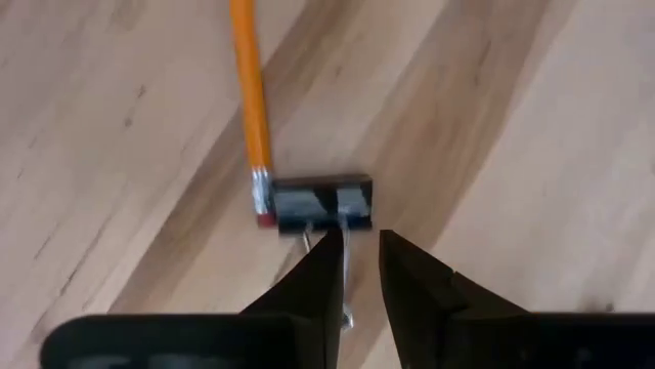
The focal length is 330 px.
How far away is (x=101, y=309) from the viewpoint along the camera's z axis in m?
0.112

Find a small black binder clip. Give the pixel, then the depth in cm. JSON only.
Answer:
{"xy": [322, 205], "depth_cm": 10.8}

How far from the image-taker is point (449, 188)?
0.119m

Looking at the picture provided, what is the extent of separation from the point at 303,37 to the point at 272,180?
0.052 meters

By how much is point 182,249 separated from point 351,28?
98 mm

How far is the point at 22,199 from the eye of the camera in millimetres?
111

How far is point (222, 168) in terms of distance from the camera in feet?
0.377

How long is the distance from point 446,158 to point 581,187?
52 mm

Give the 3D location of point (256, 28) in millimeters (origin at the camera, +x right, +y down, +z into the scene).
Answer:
(-27, -55, 116)

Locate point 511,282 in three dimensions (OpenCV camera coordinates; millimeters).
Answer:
(65, 35, 120)

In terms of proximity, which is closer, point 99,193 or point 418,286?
point 418,286

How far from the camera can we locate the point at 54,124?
112 millimetres

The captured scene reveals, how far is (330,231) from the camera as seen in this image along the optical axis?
0.110 meters

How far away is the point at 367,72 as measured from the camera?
4.66 inches

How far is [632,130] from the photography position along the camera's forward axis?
123mm

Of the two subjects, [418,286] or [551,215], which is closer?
[418,286]

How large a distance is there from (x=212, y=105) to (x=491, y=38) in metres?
0.104

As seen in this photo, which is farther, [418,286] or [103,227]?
[103,227]
